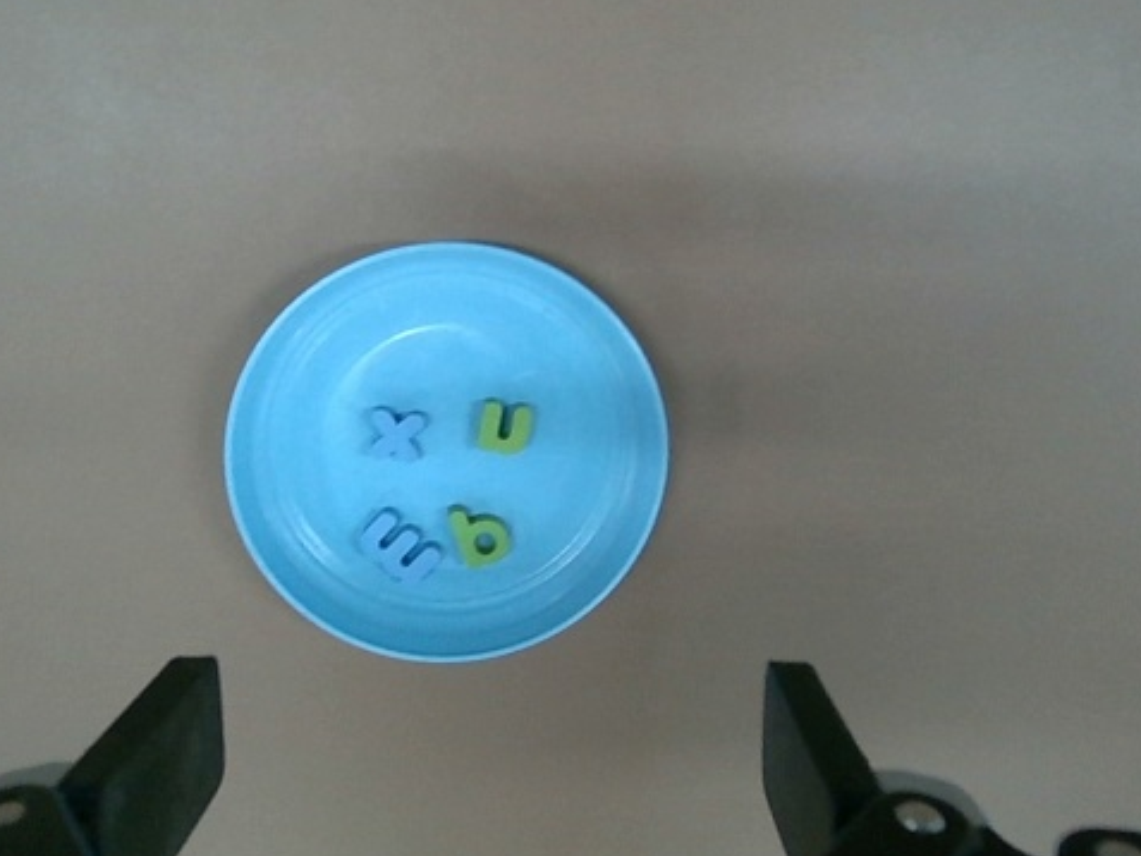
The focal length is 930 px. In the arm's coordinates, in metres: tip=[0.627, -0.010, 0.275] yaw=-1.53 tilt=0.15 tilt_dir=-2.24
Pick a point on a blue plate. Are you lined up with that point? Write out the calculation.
Blue plate: pixel (450, 443)
Where the gripper would land: (461, 390)
Offset right in the picture ≈ -0.006 m
Offset up in the picture ≈ -0.026 m
Picture right, in the arm's axes = (cos(yaw), sin(yaw)) = (cos(-1.53), sin(-1.53)) = (0.041, -0.999)
Picture up, in the arm's axes = (-sin(yaw), cos(yaw)) = (0.999, 0.041)
Move = offset right × picture right + offset up × picture up = -0.006 × (0.041, -0.999) + (-0.026) × (0.999, 0.041) = (-0.026, 0.005) m
New position = tip + move = (0.627, -0.010) + (-0.026, 0.005) = (0.601, -0.005) m
Length of the move = √((-0.026)² + 0.005²) = 0.026 m
Lined up (within 0.02 m)? 0.026 ≥ 0.02, so no
